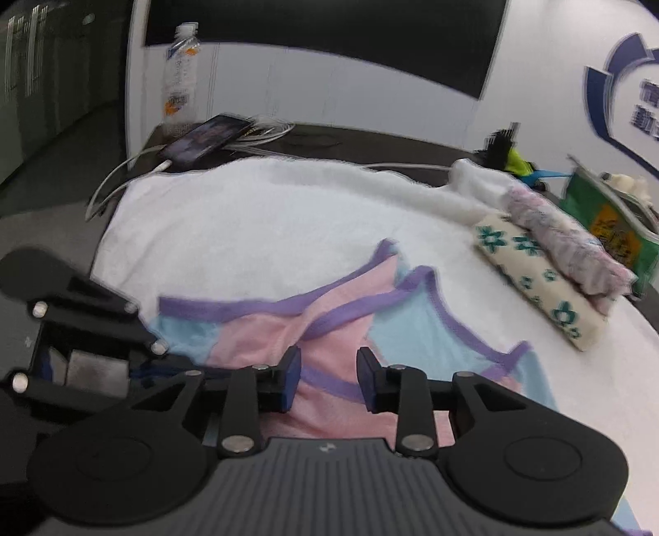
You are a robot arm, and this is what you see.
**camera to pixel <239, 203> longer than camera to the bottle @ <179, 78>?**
No

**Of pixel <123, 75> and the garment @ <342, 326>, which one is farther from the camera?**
Of the garment @ <342, 326> and pixel <123, 75>, the more remote from the camera is pixel <123, 75>.

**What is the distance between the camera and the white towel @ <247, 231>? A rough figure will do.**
The white towel @ <247, 231> sits 27 centimeters from the camera.

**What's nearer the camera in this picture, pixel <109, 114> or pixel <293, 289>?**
Of pixel <109, 114> and pixel <293, 289>, the shallower in depth is pixel <293, 289>.

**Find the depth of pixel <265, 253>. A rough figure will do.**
Pixel <265, 253> is at a depth of 25 centimeters.

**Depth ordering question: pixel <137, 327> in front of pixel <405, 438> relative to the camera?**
No

